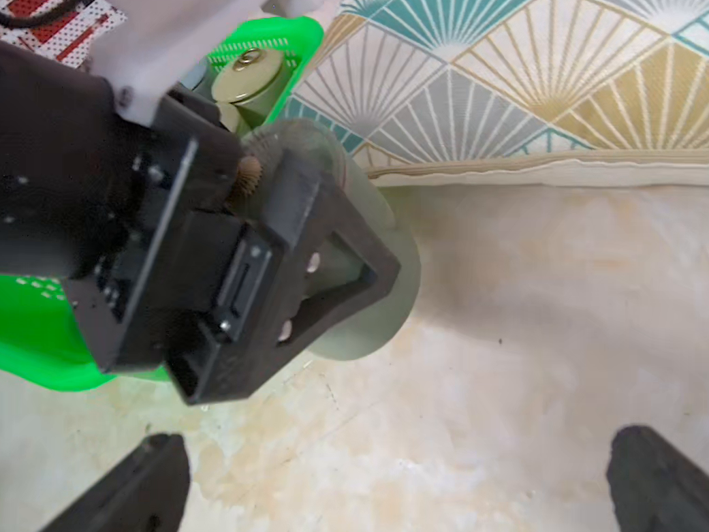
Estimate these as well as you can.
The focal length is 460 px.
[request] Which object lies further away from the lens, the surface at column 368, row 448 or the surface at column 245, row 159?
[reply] surface at column 368, row 448
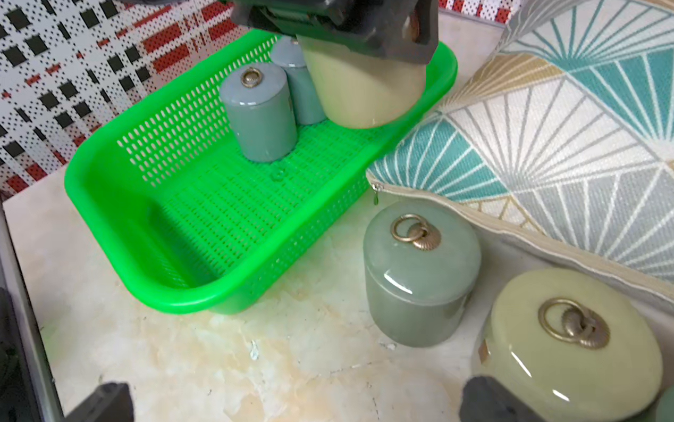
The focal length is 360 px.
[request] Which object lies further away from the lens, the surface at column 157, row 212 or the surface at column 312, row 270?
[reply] surface at column 157, row 212
